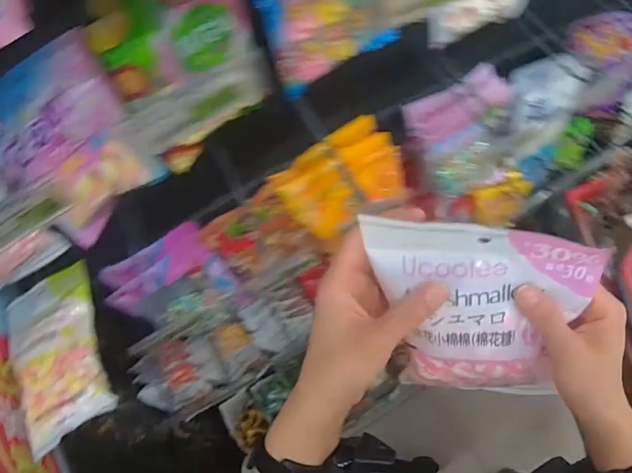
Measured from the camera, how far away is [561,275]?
281 mm

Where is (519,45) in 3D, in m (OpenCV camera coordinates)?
(0.412, -0.406, 0.901)

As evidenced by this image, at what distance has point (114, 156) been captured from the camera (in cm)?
49.2

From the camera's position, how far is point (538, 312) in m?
0.294

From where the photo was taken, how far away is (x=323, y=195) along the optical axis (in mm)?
624

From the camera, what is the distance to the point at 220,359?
0.874 meters

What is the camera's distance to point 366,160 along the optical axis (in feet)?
2.060

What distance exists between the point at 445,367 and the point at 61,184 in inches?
16.37

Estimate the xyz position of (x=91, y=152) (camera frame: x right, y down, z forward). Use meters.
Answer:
(-0.242, -0.080, 0.469)

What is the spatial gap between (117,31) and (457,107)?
45.2 cm

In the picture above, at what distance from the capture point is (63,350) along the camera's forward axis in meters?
0.518

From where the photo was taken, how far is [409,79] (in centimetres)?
105.5

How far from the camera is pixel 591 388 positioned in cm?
28.4

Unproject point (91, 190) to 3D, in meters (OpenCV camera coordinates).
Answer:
(-0.256, -0.044, 0.505)
